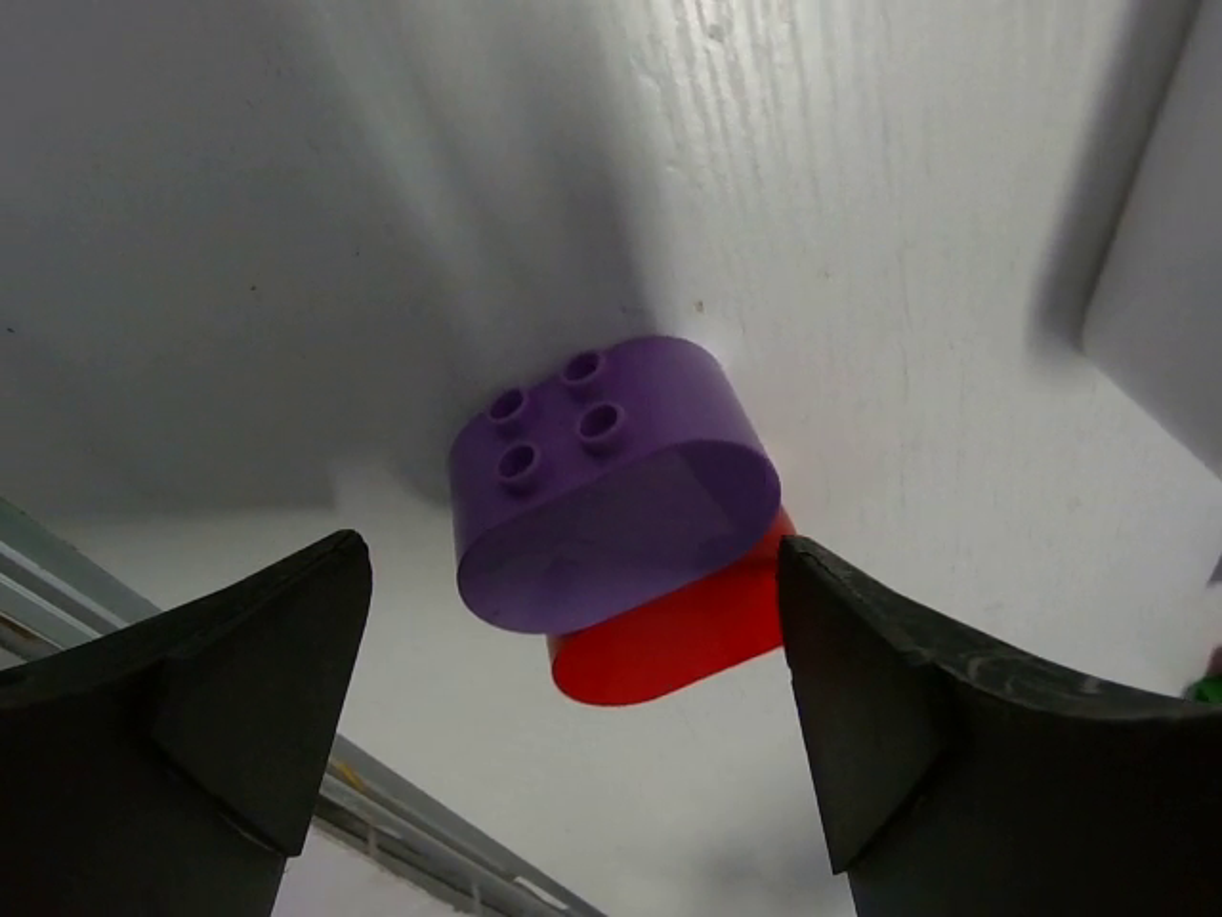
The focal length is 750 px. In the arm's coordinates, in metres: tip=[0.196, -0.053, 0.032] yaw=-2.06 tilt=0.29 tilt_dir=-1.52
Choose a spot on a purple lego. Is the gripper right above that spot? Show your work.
Purple lego: pixel (613, 482)
Spot straight below the gripper: (569, 550)
Offset right in the image ~ 0.006 m
Offset up in the image ~ 0.027 m
Image right, in the arm's axes = (cos(yaw), sin(yaw)) = (cos(-2.06), sin(-2.06)) = (-0.470, -0.883)
Image up, in the arm's axes = (-sin(yaw), cos(yaw)) = (0.883, -0.470)
Move = offset right * image right + offset up * image up = 0.006 * (-0.470, -0.883) + 0.027 * (0.883, -0.470) = (0.021, -0.018) m
Goal = tip + move = (0.196, -0.053) + (0.021, -0.018) = (0.217, -0.071) m
Length of the move = sqrt(0.021**2 + (-0.018)**2) = 0.028 m
Lined up (within 0.02 m)? 0.028 >= 0.02, so no
